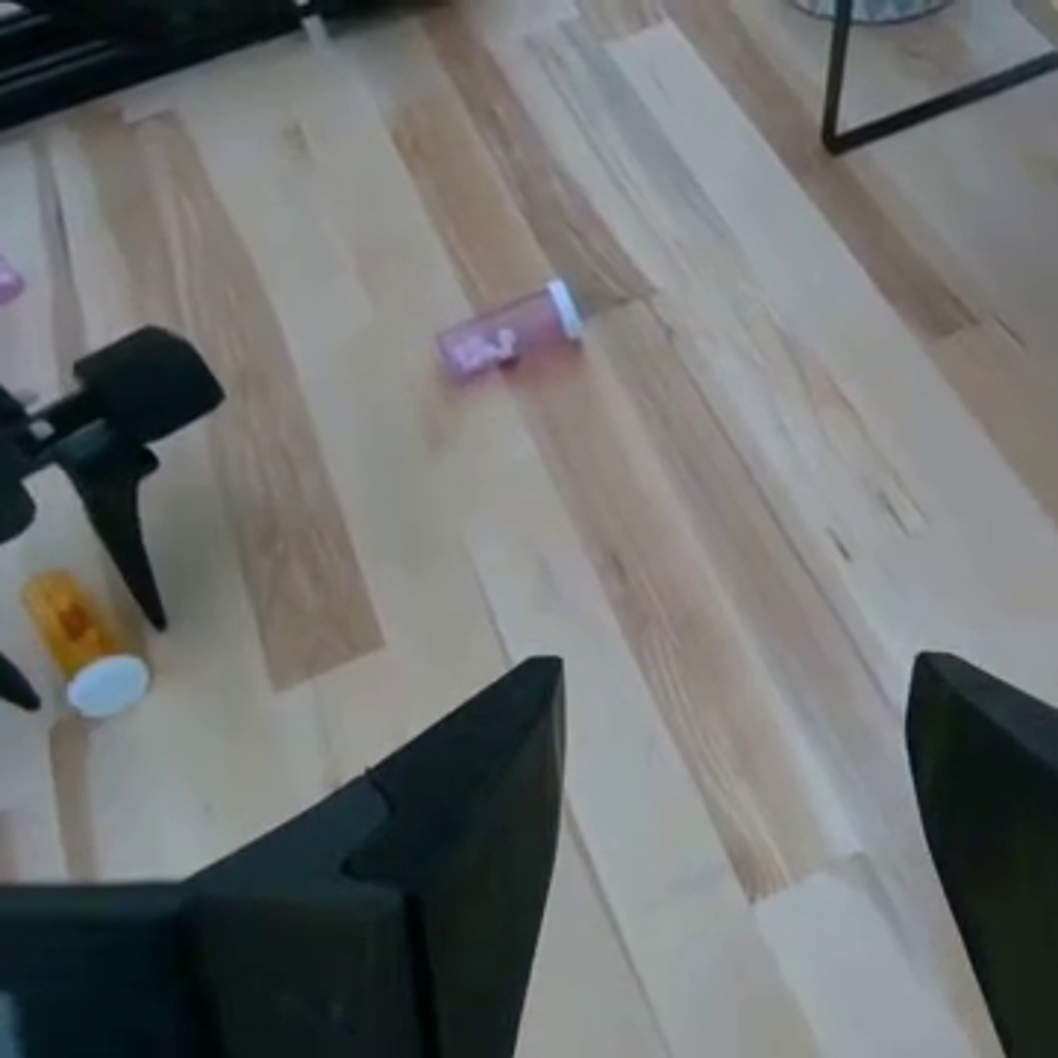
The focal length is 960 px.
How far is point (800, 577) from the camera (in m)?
0.380
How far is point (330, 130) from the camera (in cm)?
52.4
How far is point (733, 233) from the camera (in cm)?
46.7
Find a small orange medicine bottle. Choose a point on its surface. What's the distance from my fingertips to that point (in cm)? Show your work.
Where the fingertips would meet: pixel (745, 695), depth ≈ 10.9 cm
Small orange medicine bottle: pixel (104, 671), depth ≈ 36.6 cm
Ahead = object depth − fingertip depth = 36.6 − 10.9 = 25.7 cm
Right of the fingertips ≈ -22.3 cm
Down from the fingertips ≈ 3.5 cm
Distance = √(ahead² + right² + down²) = √(25.7² + (-22.3)² + 3.5²) = 34.2 cm
